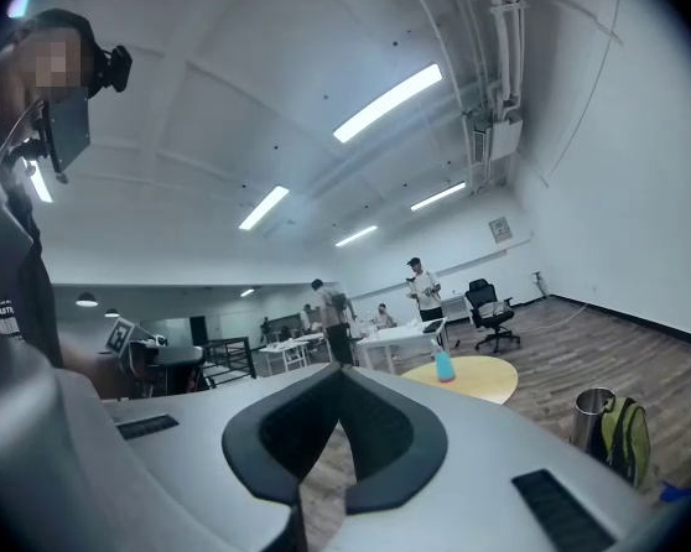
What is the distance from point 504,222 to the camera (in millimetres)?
4036

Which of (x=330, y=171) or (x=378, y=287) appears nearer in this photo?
(x=330, y=171)

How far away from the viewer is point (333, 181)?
3.433 meters

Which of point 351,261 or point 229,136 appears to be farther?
point 351,261

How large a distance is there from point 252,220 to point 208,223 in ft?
5.768

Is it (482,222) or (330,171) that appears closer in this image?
(330,171)

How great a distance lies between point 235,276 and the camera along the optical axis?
4.056 metres

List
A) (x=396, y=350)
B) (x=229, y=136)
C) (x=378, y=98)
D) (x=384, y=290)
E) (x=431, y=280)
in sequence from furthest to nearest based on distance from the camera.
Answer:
(x=384, y=290) > (x=396, y=350) > (x=431, y=280) > (x=229, y=136) > (x=378, y=98)

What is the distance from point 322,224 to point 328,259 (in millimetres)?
1954

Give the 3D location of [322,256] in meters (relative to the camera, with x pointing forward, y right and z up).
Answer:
(6.713, -0.832, 0.695)

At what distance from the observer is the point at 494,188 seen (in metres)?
4.105

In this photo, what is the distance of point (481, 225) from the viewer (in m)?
4.419

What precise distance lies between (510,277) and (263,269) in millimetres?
6564

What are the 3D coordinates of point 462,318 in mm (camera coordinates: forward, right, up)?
(4817, 3332, -1237)

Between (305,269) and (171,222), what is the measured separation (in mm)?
3893

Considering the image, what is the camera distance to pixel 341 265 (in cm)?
721.7

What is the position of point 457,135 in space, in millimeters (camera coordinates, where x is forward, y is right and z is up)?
(2764, 2187, 2681)

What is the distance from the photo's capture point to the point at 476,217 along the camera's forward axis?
448.9 cm

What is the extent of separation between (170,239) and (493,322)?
19.814ft

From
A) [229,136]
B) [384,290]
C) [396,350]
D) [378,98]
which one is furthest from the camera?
[384,290]

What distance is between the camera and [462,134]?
8.972ft

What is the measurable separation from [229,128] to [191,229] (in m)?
2.438

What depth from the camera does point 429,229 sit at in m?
5.281
